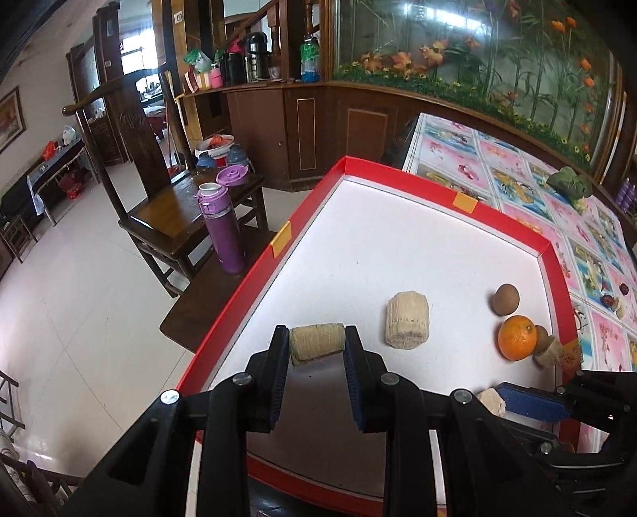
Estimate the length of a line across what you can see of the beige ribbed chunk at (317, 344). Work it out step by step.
True span ≈ 1.6 cm
Edges: (315, 324), (319, 359)
Apparent span = √((319 - 315)² + (359 - 324)²) = 35 px
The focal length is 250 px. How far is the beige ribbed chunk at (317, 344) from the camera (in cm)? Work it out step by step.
Distance = focal length × true span / apparent span = 250 × 1.6 / 35 = 11.4 cm
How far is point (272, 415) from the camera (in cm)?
6.7
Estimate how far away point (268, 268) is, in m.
0.15
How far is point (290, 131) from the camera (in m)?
1.27
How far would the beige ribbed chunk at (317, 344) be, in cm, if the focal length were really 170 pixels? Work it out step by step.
Distance = focal length × true span / apparent span = 170 × 1.6 / 35 = 7.8 cm
